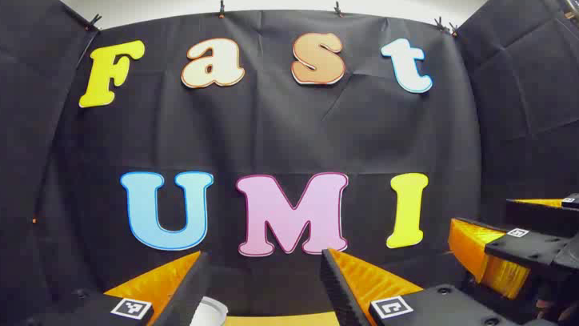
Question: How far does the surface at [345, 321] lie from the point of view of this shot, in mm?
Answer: 89 mm

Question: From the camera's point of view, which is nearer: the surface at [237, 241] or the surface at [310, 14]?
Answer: the surface at [237, 241]

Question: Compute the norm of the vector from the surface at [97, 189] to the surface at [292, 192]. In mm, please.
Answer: 755 mm

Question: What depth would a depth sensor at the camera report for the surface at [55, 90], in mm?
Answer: 751 mm

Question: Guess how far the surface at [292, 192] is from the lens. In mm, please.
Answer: 860 mm

